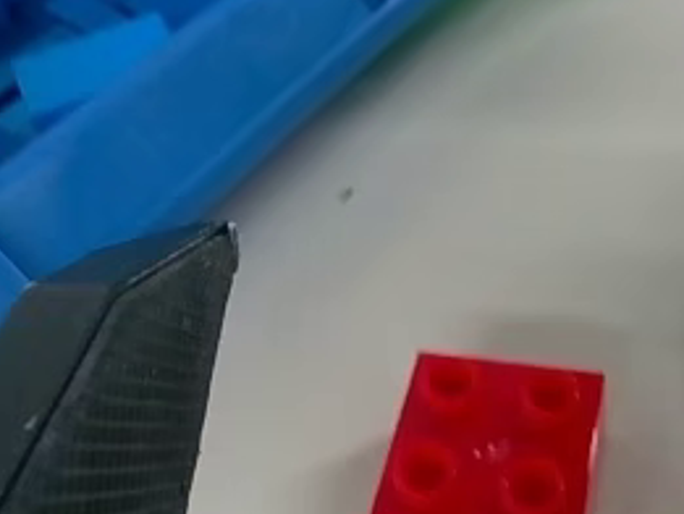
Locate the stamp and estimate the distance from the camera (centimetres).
No stamp in view, so I can't say.
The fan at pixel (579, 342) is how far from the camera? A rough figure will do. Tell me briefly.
The camera can't see the fan from here.
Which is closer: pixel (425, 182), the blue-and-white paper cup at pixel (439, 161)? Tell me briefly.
I can't tell, because I don't see any blue-and-white paper cup.
